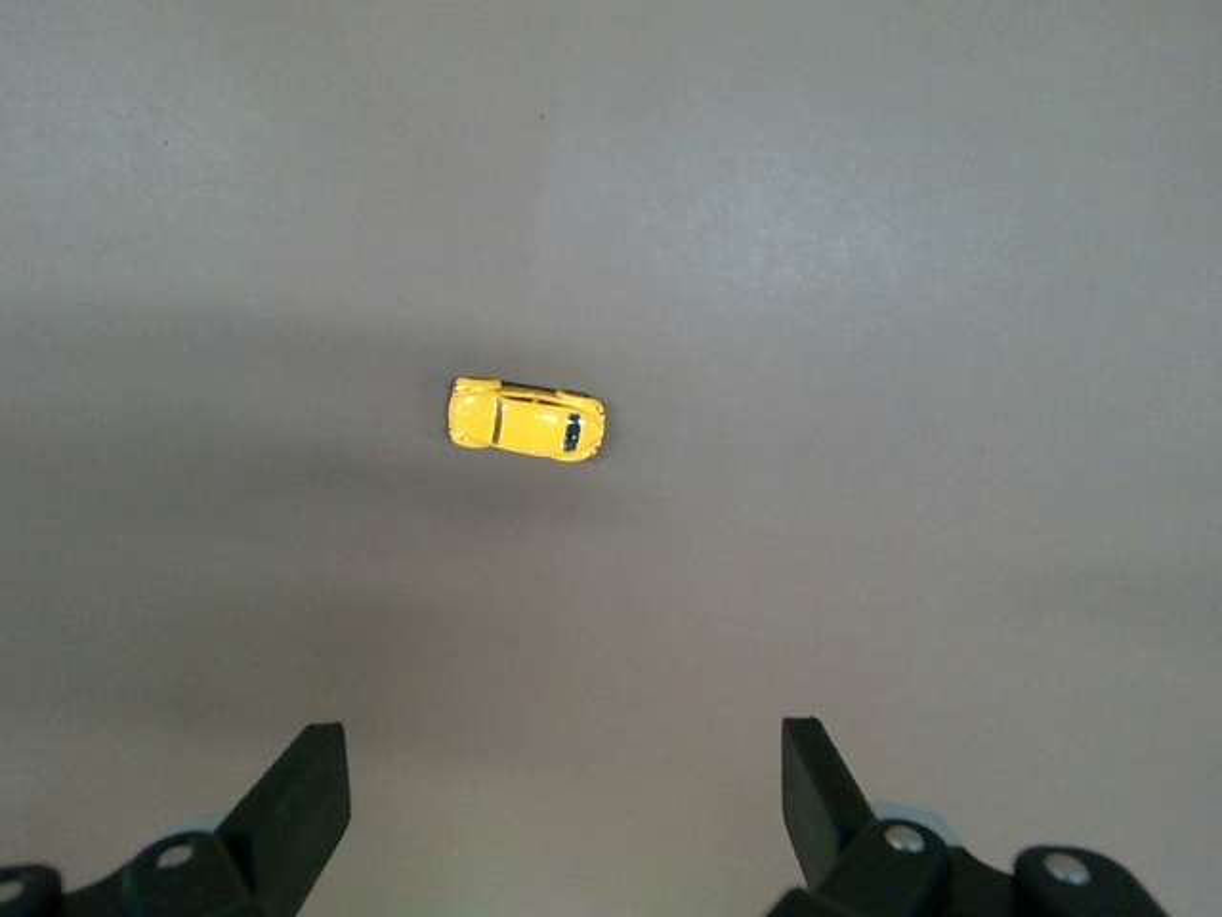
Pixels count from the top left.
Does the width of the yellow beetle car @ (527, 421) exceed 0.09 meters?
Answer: No.
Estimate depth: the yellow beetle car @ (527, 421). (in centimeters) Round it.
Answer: 48 centimeters.
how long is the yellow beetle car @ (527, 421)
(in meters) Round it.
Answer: 0.11 meters.
